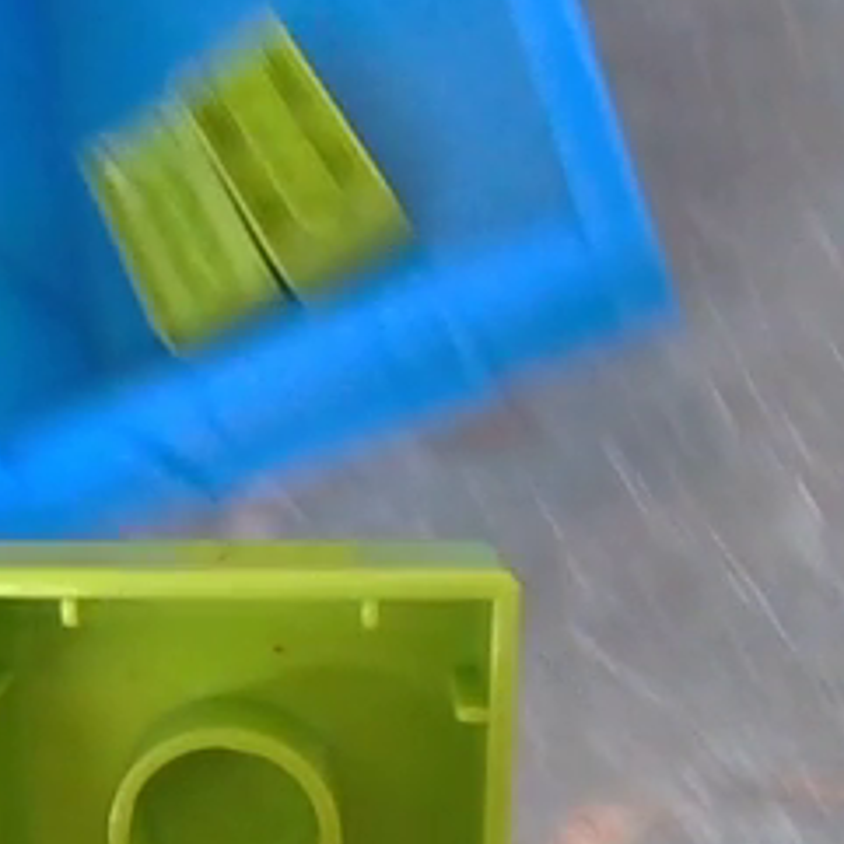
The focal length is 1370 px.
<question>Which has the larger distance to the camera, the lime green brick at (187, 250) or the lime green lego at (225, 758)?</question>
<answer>the lime green brick</answer>
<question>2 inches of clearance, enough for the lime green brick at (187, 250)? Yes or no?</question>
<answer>yes</answer>
